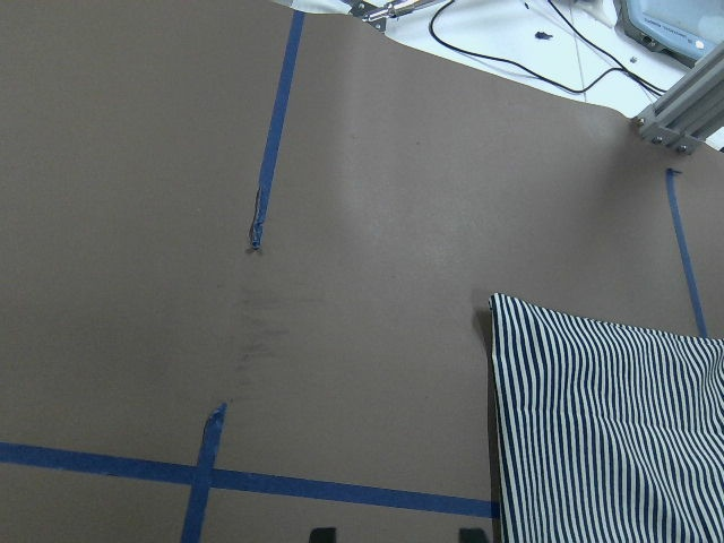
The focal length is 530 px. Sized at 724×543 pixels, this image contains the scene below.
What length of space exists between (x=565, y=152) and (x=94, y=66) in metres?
0.414

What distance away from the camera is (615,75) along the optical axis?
0.781m

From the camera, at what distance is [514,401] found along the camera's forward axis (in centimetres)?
37.5

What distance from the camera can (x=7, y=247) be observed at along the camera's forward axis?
0.318m

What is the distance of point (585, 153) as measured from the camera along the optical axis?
51.7 cm

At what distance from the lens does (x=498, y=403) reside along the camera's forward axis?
37.2 centimetres

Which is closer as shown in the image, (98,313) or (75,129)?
(98,313)

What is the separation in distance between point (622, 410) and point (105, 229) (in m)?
0.392

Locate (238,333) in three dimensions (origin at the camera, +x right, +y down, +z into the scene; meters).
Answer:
(-0.080, 0.038, 0.338)

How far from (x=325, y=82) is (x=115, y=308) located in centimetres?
25.7

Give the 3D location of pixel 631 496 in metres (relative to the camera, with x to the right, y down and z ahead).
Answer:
(0.190, 0.156, 0.370)

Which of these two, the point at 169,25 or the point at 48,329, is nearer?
the point at 48,329

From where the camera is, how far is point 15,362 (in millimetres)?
293

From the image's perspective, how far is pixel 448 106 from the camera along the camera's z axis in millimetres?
487

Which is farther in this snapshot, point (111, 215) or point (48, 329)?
point (111, 215)

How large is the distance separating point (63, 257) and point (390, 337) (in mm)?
217

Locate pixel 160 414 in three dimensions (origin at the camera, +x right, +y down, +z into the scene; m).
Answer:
(-0.117, 0.081, 0.305)

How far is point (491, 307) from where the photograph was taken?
0.401 meters

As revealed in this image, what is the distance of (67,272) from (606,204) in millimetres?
451

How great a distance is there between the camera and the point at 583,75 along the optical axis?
756mm

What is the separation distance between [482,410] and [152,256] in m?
0.246

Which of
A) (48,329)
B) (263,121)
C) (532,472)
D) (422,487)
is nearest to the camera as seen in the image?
(48,329)

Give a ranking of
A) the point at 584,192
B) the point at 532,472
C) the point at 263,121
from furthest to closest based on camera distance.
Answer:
the point at 584,192
the point at 263,121
the point at 532,472
